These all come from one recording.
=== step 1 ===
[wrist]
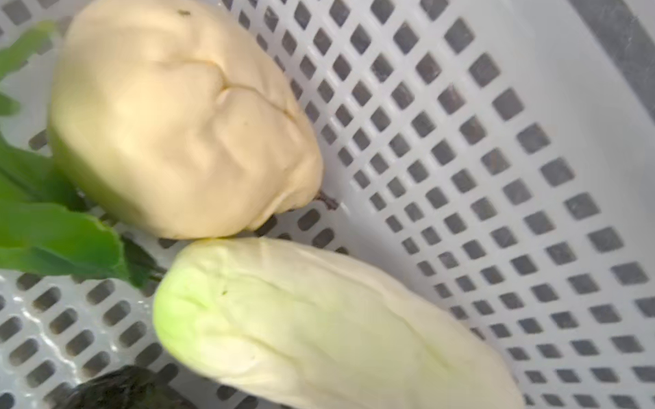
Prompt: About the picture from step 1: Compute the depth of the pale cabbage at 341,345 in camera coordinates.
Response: ~14.5 cm

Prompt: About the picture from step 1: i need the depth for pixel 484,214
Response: ~16.5 cm

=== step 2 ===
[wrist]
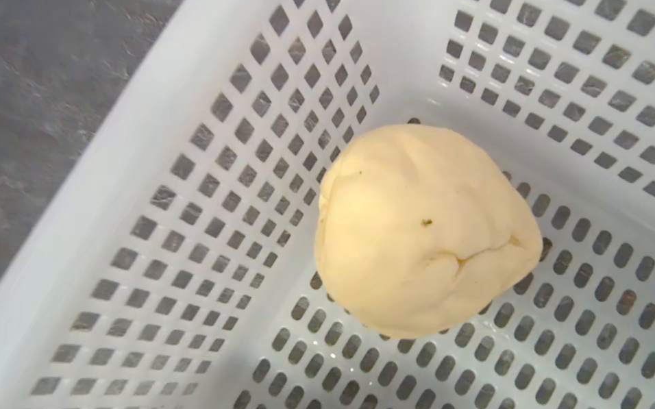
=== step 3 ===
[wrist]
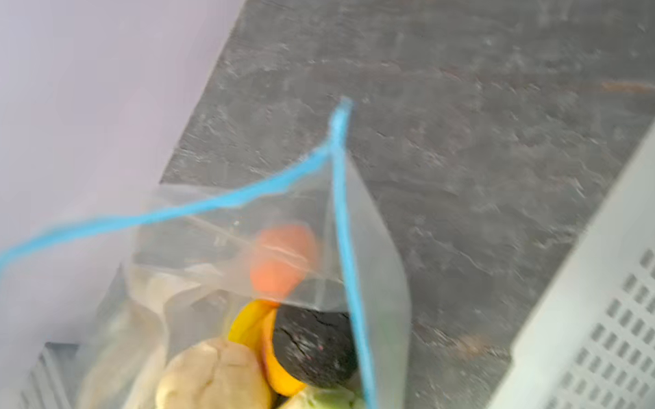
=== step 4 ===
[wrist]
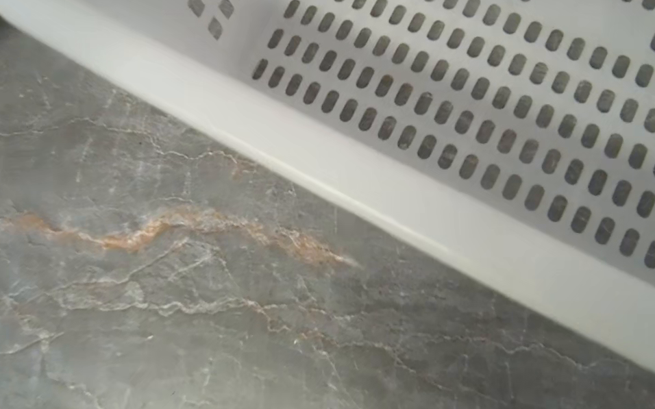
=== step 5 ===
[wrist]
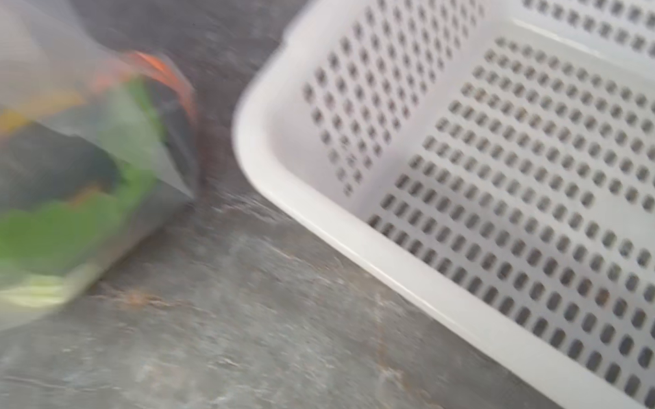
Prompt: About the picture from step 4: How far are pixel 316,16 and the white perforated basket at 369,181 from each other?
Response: ~15.0 cm

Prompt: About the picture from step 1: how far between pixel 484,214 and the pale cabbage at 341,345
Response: ~6.7 cm

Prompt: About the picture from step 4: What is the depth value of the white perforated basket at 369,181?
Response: ~9.8 cm

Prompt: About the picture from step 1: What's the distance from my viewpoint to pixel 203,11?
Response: ~13.3 cm

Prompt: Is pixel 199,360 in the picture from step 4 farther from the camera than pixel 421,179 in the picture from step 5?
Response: nope

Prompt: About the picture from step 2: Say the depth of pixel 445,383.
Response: ~19.6 cm

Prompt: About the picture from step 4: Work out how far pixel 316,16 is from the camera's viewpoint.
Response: ~22.6 cm

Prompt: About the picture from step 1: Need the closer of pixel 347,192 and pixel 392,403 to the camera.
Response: pixel 392,403

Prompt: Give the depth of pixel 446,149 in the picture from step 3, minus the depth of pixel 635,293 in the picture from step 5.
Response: 9.4 cm

